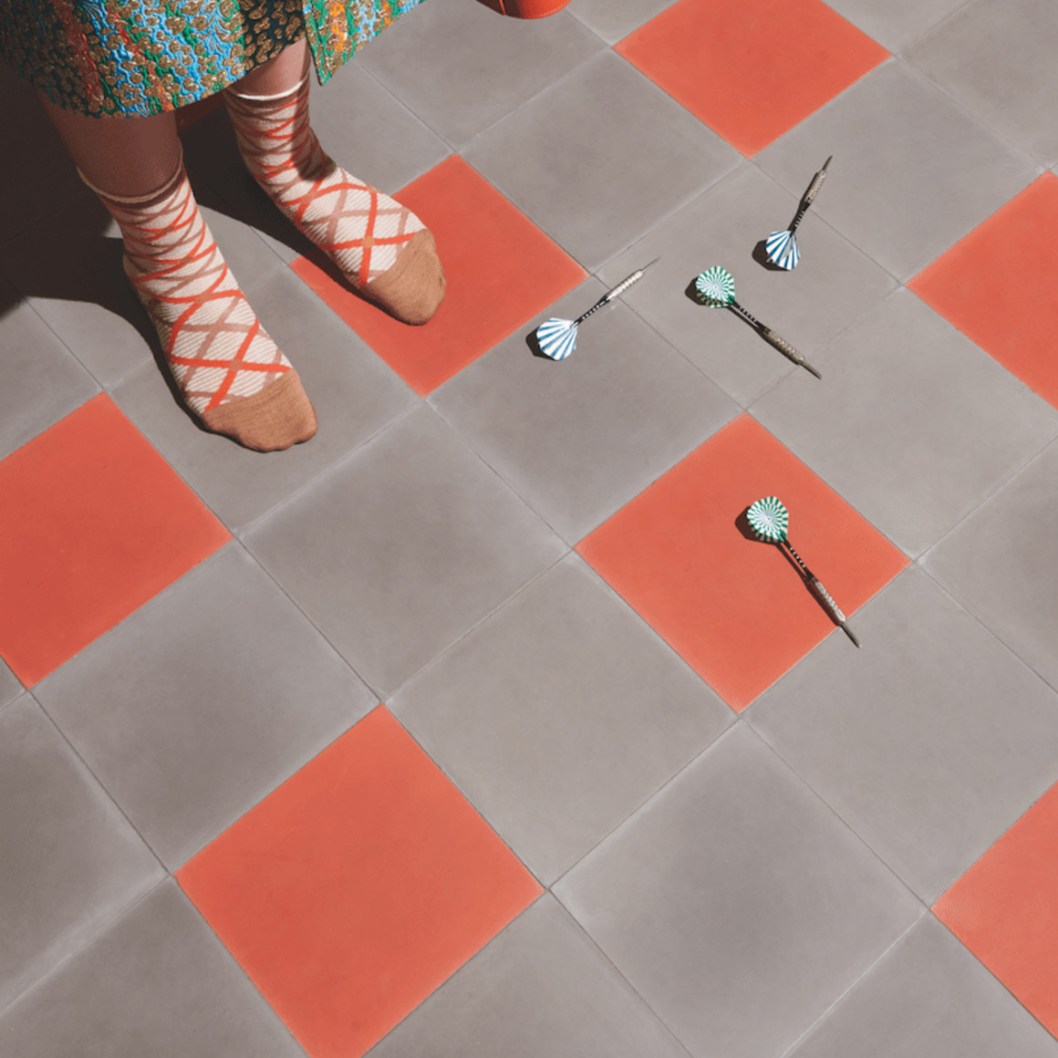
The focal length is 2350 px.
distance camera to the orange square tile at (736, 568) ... 1.96 m
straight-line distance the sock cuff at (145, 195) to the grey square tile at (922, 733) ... 0.76 m
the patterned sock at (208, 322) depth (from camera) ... 2.03 m
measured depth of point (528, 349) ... 2.09 m
